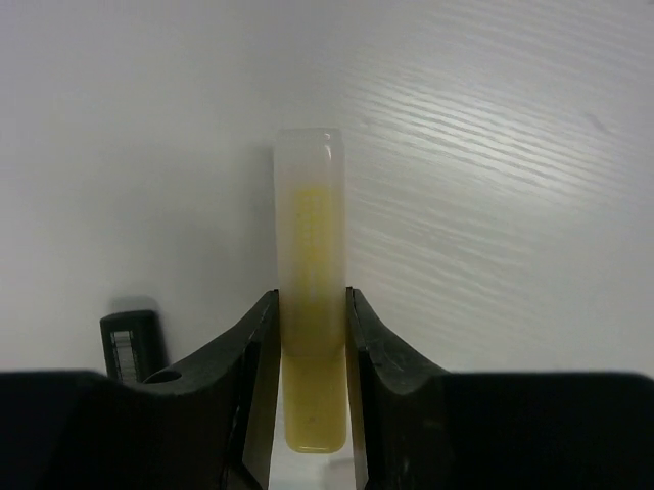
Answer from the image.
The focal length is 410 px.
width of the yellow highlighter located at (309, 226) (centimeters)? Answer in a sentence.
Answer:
The physical width of the yellow highlighter located at (309, 226) comes out to 2.3cm.
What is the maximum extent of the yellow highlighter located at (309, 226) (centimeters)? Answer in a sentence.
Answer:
The longest visible dimension of the yellow highlighter located at (309, 226) is 11.7cm.
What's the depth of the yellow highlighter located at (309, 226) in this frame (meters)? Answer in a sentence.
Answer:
The yellow highlighter located at (309, 226) is at a depth of 0.139m.
